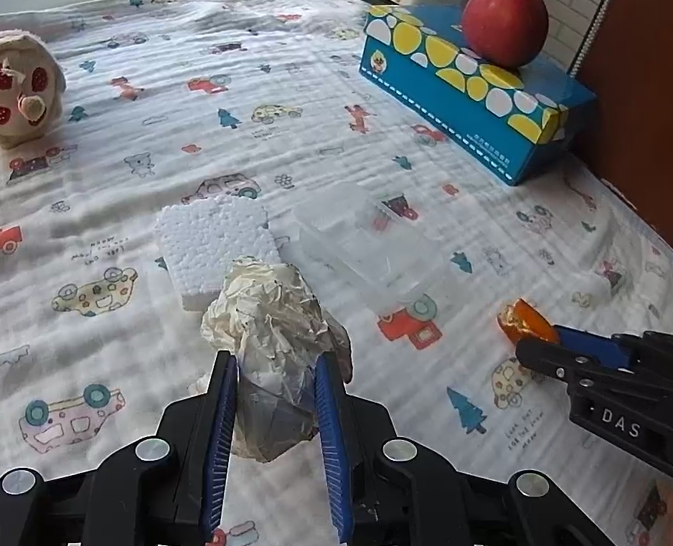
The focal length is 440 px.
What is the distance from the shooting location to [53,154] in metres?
0.268

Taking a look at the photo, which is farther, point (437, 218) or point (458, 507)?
point (437, 218)

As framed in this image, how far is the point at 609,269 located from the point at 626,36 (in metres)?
0.254

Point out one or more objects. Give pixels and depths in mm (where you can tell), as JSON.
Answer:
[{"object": "red apple", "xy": [504, 24], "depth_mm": 324}, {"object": "clear plastic tray", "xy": [372, 243]}, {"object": "crumpled paper wrapper", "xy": [267, 322], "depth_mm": 127}, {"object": "peel", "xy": [526, 319], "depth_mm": 256}, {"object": "plush toy", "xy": [13, 89], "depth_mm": 222}, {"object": "blue tissue box", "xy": [476, 96], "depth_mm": 360}]

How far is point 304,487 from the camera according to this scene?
0.181 metres

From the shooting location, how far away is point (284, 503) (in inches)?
6.87

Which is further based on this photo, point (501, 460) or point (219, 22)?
point (219, 22)

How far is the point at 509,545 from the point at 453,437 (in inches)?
6.24

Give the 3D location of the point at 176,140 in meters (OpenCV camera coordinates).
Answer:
(-0.120, -0.101, 0.309)

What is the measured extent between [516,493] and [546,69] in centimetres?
45.8

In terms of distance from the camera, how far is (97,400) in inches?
6.99

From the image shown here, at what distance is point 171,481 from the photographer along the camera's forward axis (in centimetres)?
7.0

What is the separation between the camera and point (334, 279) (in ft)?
0.862

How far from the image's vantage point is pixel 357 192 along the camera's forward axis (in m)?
0.320

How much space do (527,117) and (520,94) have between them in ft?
0.064

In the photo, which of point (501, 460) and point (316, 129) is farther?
point (316, 129)

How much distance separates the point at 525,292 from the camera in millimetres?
298

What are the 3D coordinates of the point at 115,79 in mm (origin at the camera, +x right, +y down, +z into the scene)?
(-203, -181, 347)
